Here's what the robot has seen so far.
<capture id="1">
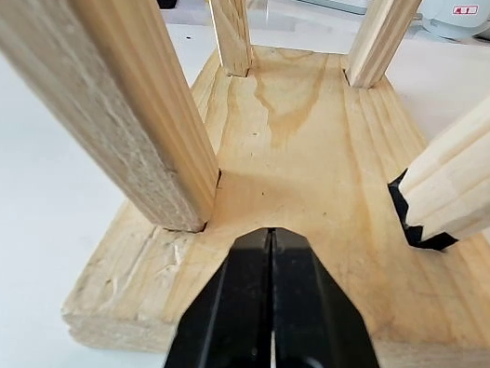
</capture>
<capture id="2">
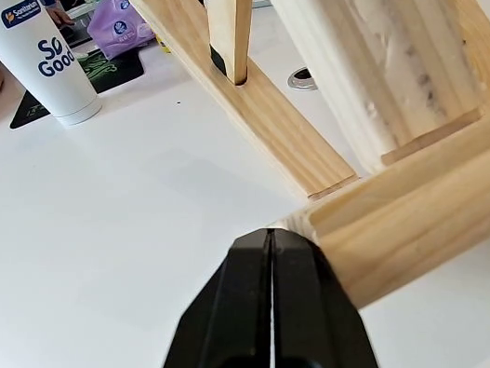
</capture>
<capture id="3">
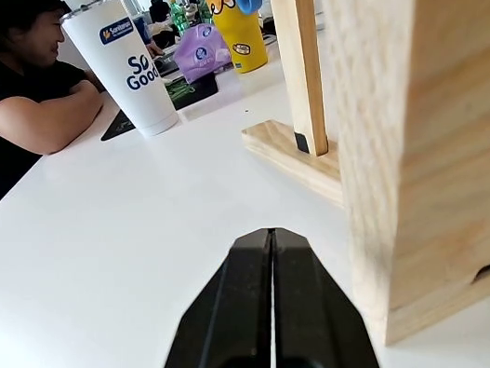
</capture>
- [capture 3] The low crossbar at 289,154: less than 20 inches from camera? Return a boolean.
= true
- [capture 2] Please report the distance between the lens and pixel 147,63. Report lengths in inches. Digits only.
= 23
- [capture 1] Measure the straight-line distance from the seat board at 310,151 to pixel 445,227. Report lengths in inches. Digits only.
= 3
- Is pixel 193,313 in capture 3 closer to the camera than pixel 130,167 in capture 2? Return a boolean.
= true
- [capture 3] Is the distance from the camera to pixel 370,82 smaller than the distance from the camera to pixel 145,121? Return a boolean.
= true
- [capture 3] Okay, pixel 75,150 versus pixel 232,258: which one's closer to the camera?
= pixel 232,258
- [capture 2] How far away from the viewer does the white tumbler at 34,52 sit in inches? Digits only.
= 15
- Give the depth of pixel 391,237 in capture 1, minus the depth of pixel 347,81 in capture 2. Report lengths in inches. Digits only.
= 1
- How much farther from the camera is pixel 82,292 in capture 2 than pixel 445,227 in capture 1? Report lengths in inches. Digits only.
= 5
